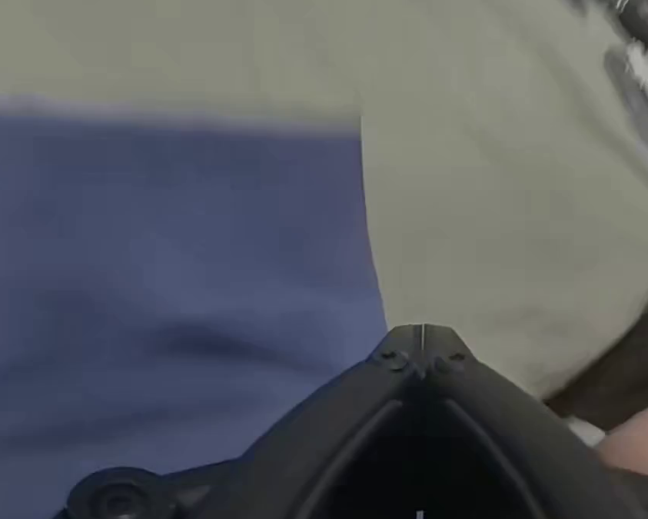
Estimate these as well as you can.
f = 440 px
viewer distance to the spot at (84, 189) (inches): 6
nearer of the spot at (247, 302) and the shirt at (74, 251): shirt at (74, 251)
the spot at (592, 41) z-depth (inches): 16
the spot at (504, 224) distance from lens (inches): 10
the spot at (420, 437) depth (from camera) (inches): 3
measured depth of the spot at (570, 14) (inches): 16
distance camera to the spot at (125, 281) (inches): 6
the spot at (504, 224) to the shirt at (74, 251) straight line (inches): 9
